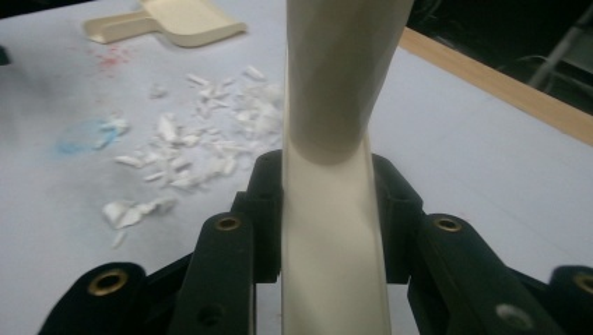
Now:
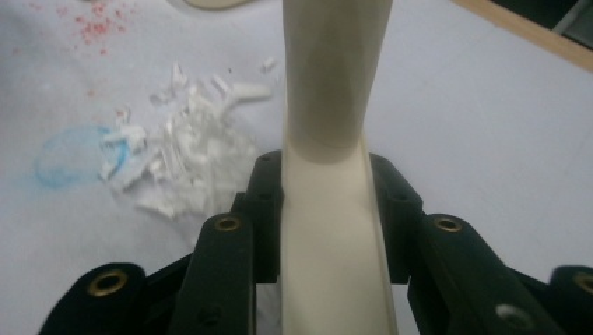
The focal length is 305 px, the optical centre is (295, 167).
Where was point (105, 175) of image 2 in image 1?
[98, 146]
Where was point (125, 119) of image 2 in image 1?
[116, 116]
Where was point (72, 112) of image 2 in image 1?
[85, 112]
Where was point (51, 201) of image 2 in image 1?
[65, 160]
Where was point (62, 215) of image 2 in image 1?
[70, 167]
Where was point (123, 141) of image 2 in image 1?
[113, 128]
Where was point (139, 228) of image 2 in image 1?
[113, 176]
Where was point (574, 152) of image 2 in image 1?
[436, 141]
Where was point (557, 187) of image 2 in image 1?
[412, 163]
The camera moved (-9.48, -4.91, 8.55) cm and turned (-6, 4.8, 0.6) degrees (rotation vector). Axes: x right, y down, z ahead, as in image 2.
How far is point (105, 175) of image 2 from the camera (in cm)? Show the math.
In image 1: (98, 146)
Lens distortion: small
Without the rotation = (98, 146) rotated by (6, -4.8, -0.6) degrees = (56, 114)
Shift in y = 114 - 175 = -61 px
Pixels from centre = 114 - 167 = -53 px
Depth = (focal length · move down - pixels from centre · move ahead) / shift = (305 · (-4.91) - (-53) · 8.55) / (-61) = (-1497.55 - (-453.15)) / (-61) = -1044.4 / (-61) = 17.1 cm
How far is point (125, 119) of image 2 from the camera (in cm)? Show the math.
In image 1: (116, 116)
Lens distortion: small
Without the rotation = (116, 116) rotated by (6, -4.8, -0.6) degrees = (74, 81)
Shift in x = 74 - 125 = -51 px
Pixels from centre = 74 - 295 = -221 px
Depth = (focal length · move right - pixels from centre · move ahead) / shift = (305 · (-9.48) - (-221) · 8.55) / (-51) = (-2891.4 - (-1889.55)) / (-51) = -1001.85 / (-51) = 19.6 cm
